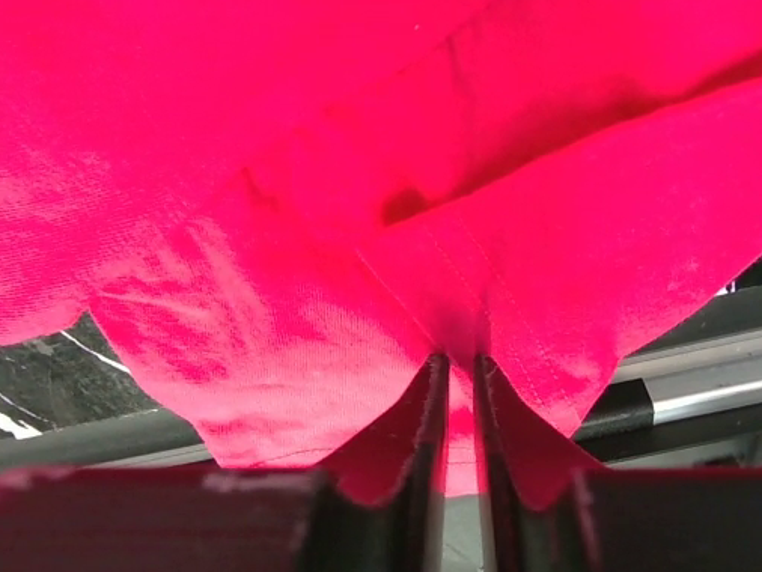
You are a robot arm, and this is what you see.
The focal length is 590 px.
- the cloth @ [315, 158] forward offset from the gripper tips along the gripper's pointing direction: 1 cm.
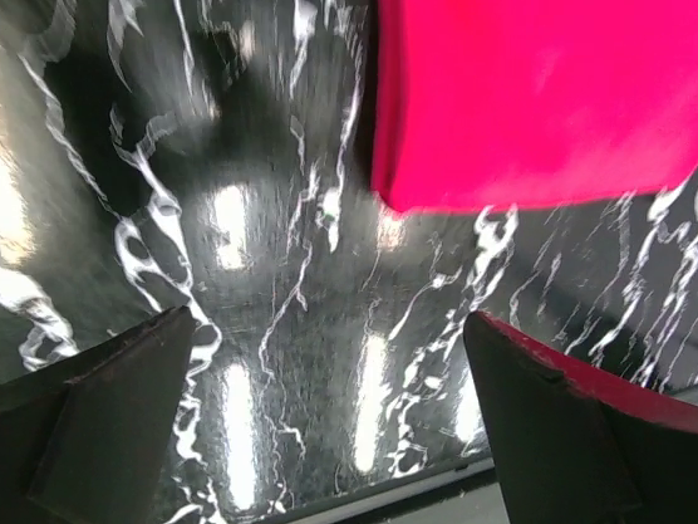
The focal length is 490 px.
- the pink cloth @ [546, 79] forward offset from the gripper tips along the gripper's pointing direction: 9 cm.
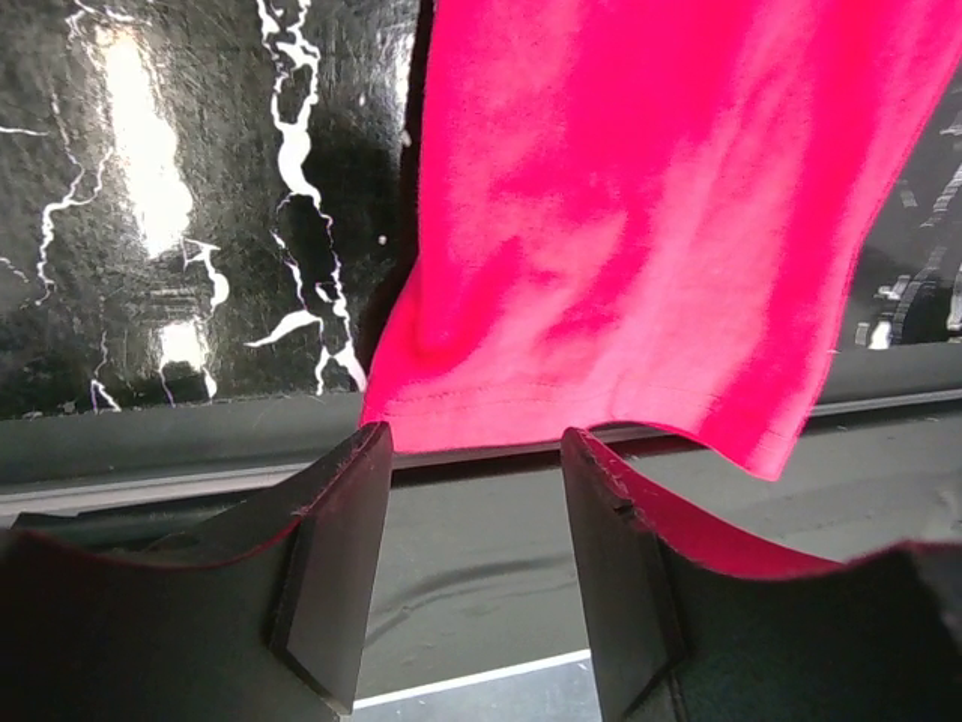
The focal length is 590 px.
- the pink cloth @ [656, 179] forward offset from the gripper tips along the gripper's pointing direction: 8 cm.
